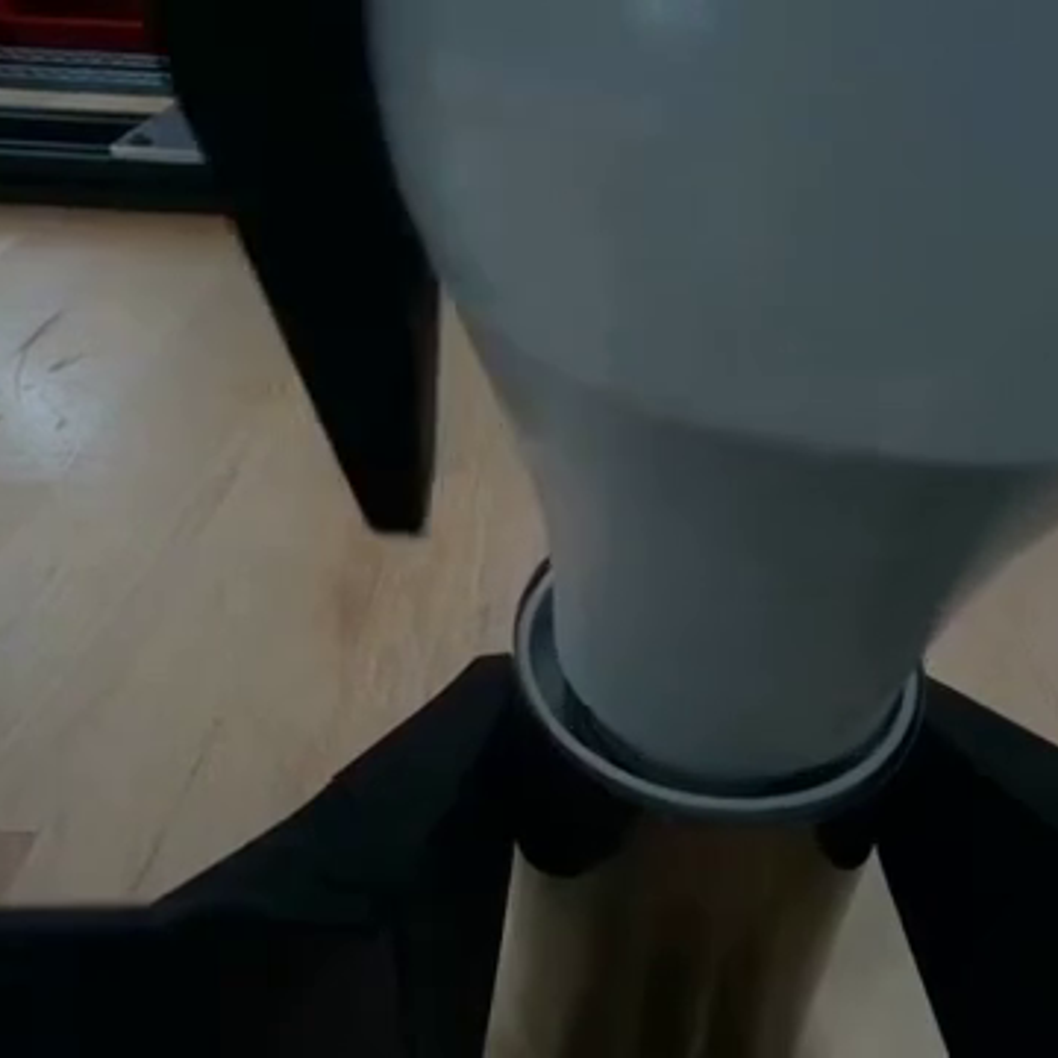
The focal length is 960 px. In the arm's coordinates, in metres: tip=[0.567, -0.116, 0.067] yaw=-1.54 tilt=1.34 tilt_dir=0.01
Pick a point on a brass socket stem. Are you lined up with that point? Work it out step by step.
Brass socket stem: at (683, 956)
Going straight down, the gripper lands at: (637, 1001)
Offset right in the image ≈ -0.001 m
Offset up in the image ≈ -0.027 m, ignoring height (the point only appears above the landing spot because of the viewpoint)
Image right, in the arm's axes = (cos(yaw), sin(yaw)) = (cos(-1.54), sin(-1.54)) = (0.031, -1.000)
Image up, in the arm's axes = (-sin(yaw), cos(yaw)) = (1.000, 0.031)
Move = offset right × image right + offset up × image up = -0.001 × (0.031, -1.000) + (-0.027) × (1.000, 0.031) = (-0.027, 0.000) m
New position = tip + move = (0.567, -0.116) + (-0.027, 0.000) = (0.540, -0.116) m
Length of the move = √((-0.027)² + 0.000²) = 0.027 m
Lined up (within 0.02 m)? 0.027 ≥ 0.02, so no
